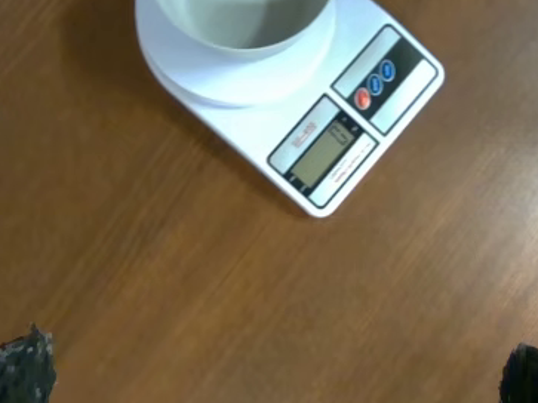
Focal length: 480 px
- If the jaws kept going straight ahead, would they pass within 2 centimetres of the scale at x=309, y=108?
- No
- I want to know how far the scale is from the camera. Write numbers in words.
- Thirty-five centimetres
